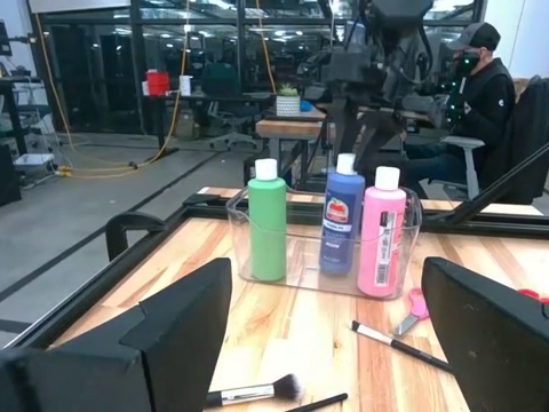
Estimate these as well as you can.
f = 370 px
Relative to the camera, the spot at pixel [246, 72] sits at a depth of 4.30 meters.
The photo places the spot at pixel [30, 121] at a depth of 3.95 meters.
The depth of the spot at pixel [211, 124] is 4.91 meters.
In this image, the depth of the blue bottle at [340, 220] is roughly 0.49 meters.
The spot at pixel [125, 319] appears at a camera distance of 0.07 meters.
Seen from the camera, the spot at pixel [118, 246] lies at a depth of 0.65 meters.
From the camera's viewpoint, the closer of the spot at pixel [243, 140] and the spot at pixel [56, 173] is the spot at pixel [56, 173].
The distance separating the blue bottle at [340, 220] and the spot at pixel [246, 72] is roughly 4.14 meters.
